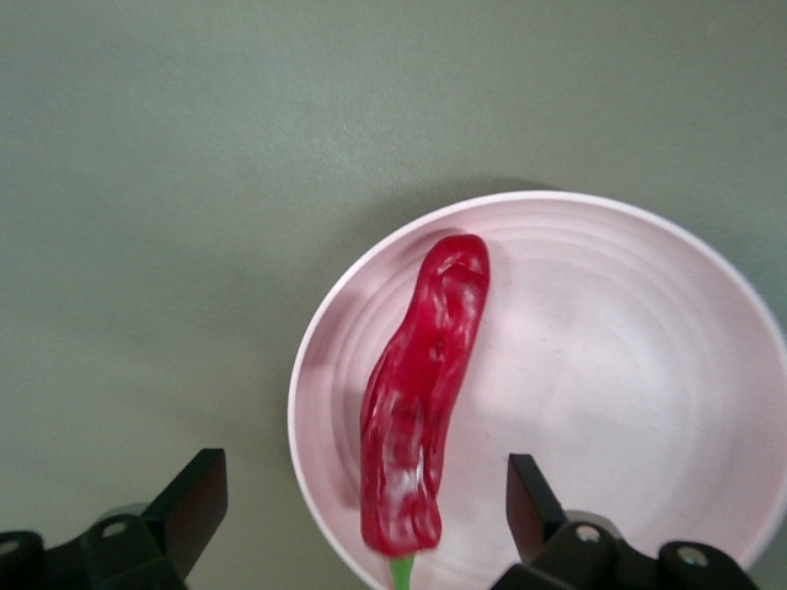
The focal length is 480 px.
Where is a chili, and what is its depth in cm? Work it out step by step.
Location: (424, 382)
Endpoints: (384, 554), (447, 236)
Apparent size = √((447 − 384)² + (554 − 236)²) = 324 px
Actual size ≈ 12.7 cm
Distance = focal length × actual size ÷ apparent size = 480 × 12.7 ÷ 324 = 18.8 cm
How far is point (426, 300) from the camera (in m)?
0.176
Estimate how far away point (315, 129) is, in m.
0.198
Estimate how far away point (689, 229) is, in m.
0.187
